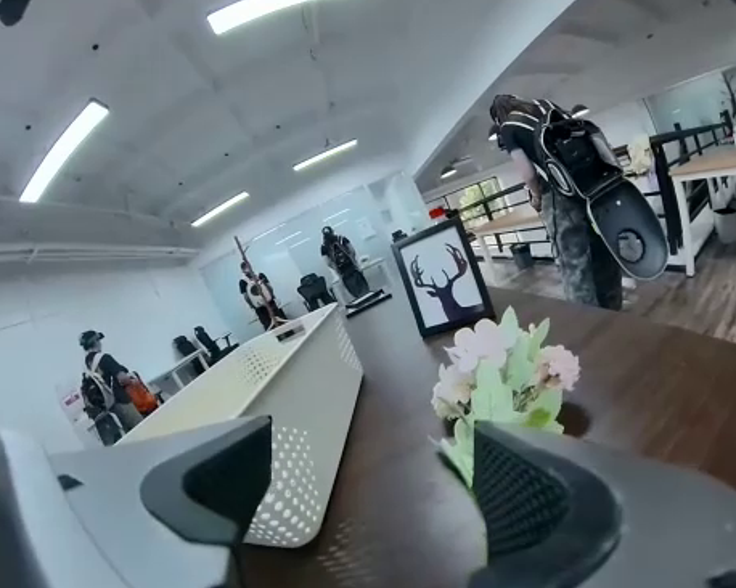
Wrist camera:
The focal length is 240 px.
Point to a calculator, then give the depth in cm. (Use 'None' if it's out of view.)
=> None
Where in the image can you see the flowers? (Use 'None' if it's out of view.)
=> column 507, row 375
